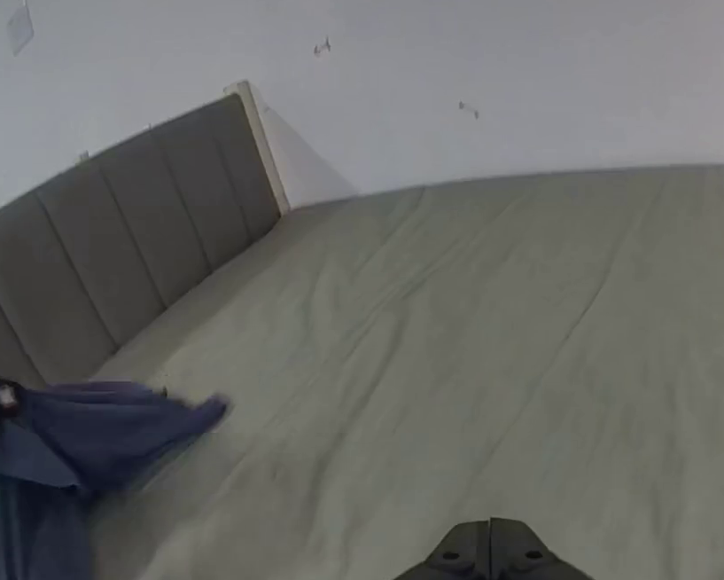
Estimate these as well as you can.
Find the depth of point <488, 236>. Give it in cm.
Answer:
About 84.6 cm
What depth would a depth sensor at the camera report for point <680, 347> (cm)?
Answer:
About 45.1 cm
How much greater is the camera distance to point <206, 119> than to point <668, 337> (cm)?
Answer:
About 72.6 cm
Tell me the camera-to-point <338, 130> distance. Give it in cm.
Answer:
About 127.8 cm
